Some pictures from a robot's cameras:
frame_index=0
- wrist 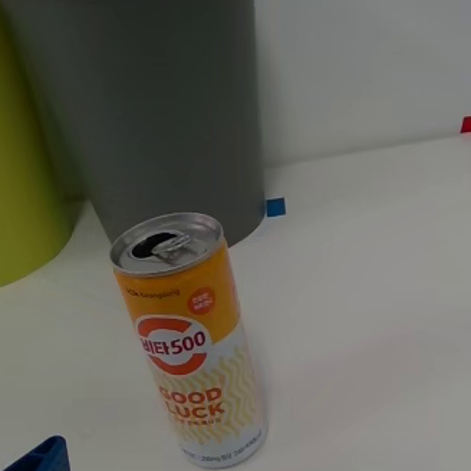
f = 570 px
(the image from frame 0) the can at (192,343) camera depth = 0.256 m
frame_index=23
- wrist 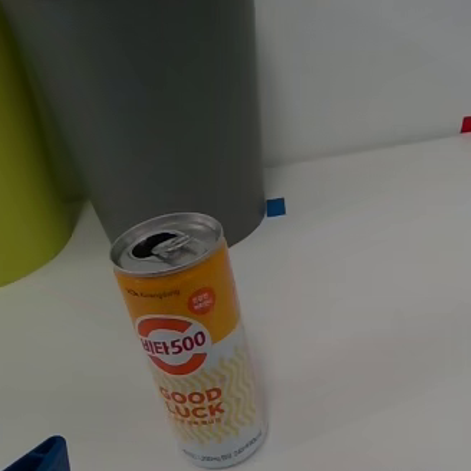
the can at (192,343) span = 0.139 m
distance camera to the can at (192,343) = 0.256 m
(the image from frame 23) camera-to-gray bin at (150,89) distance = 0.407 m
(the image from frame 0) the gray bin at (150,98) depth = 0.411 m
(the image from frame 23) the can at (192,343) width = 0.047 m
